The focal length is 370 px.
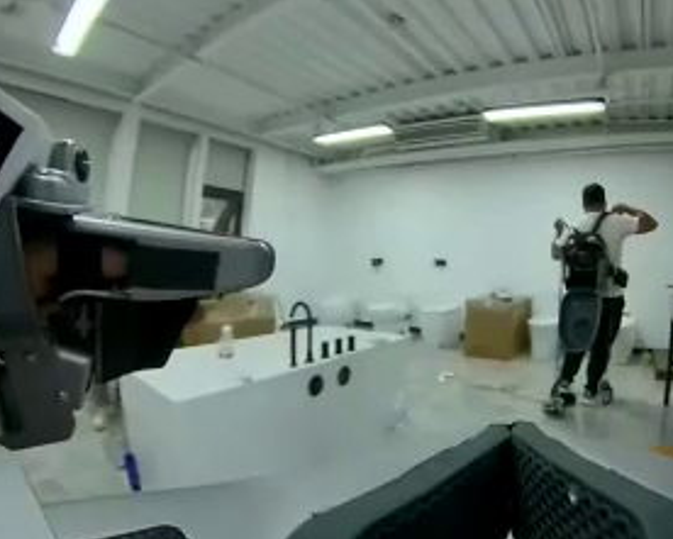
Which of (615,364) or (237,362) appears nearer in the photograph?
(237,362)

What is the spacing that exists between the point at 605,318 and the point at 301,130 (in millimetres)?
4015

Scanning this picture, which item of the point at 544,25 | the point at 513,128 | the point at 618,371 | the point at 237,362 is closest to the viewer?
the point at 237,362

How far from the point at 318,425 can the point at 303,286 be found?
3788mm

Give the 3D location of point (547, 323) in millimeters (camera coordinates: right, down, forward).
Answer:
(2152, 608, 3413)

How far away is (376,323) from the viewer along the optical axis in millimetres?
4940

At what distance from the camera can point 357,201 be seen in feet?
18.578

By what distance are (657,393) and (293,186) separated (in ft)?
16.711

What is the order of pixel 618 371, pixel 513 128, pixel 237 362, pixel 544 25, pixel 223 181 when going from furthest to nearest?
pixel 223 181 > pixel 513 128 > pixel 618 371 > pixel 544 25 > pixel 237 362

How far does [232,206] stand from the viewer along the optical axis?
5.230 m

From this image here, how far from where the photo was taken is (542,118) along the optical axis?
3.462 metres

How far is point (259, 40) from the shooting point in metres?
3.043

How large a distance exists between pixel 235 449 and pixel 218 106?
13.659 ft

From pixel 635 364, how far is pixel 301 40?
170.60 inches

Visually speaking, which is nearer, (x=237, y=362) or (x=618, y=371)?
(x=237, y=362)

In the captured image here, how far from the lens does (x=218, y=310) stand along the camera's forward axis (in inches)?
159.74

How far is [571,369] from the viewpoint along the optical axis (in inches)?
87.91

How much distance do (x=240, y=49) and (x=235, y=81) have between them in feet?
1.991

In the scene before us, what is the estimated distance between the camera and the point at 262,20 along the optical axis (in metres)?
2.445

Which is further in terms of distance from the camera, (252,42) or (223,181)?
(223,181)

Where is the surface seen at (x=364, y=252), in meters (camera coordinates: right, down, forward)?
(0.398, -0.249, 5.572)

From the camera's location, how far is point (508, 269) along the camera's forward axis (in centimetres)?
410.8

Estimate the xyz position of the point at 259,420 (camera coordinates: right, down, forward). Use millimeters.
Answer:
(-347, 620, 1606)
